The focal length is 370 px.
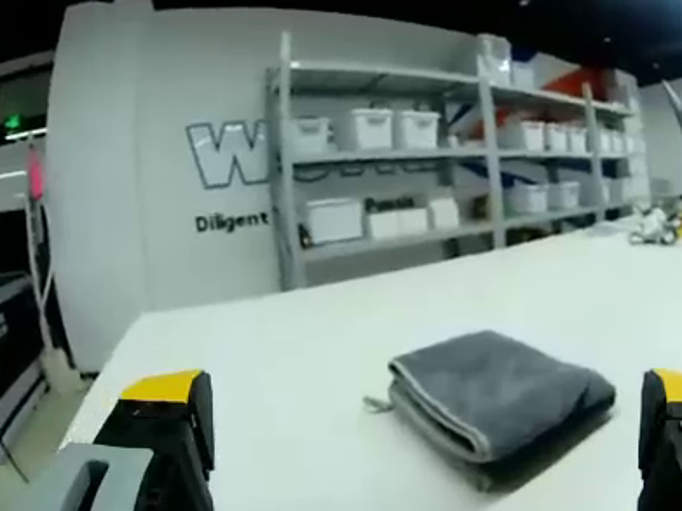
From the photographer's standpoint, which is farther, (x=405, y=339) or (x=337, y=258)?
(x=337, y=258)

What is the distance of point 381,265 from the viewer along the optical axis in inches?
115.45

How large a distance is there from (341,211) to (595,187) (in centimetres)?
266.0

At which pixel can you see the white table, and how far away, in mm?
(328, 320), 729 mm

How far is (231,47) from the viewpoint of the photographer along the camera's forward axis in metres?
2.412

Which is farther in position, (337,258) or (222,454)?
(337,258)

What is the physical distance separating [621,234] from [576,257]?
1.398 ft

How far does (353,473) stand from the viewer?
0.283 metres

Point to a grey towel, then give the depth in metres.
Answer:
(497, 396), 0.281 metres

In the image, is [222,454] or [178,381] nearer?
[178,381]

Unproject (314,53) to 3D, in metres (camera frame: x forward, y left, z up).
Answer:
(2.653, 0.273, 1.589)

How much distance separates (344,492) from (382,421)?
0.112 metres

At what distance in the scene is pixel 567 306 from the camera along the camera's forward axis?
0.575m

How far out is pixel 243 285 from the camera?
261.1 centimetres

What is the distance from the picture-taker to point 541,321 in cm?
53.7

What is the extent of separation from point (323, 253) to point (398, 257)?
934 mm

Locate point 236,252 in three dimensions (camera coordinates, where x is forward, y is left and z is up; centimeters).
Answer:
(257.9, 75.1, 1.2)

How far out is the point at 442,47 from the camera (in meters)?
3.084

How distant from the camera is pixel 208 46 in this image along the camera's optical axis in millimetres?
2344
